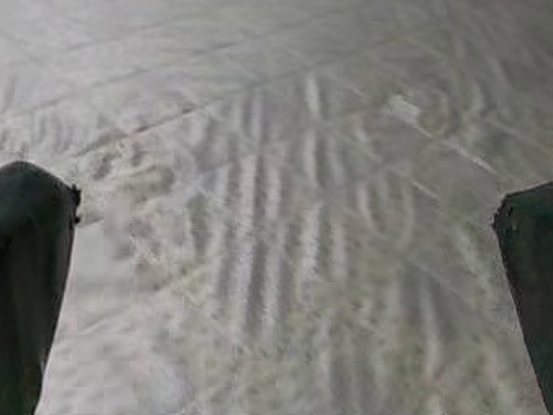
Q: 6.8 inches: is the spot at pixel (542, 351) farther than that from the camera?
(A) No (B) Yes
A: A
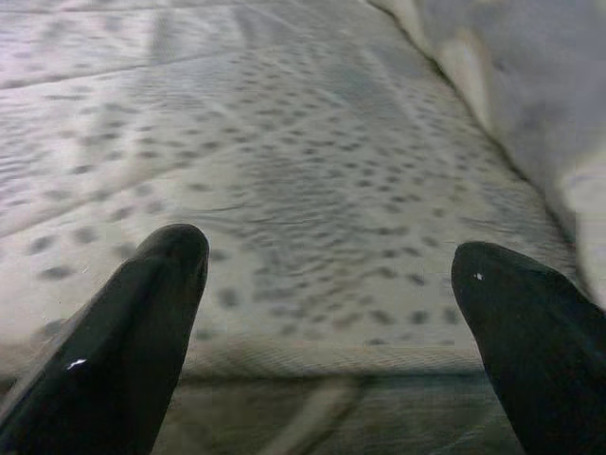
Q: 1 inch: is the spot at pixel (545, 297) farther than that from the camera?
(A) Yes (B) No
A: A
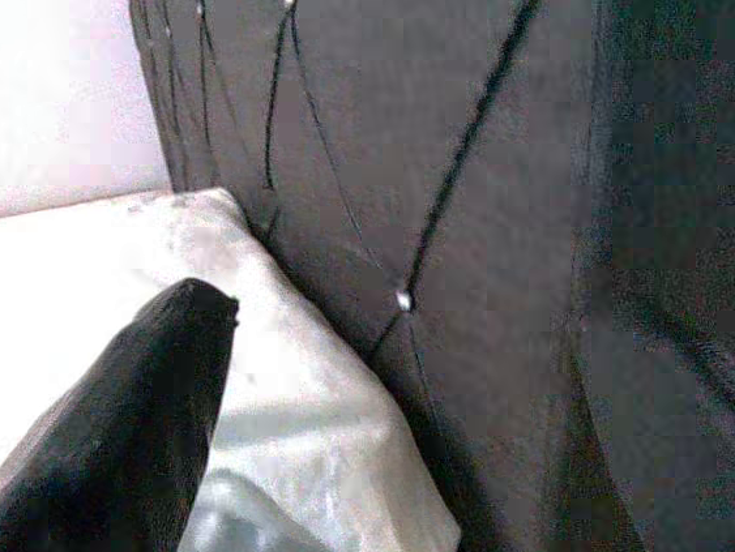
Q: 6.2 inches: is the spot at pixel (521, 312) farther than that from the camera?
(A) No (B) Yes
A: B
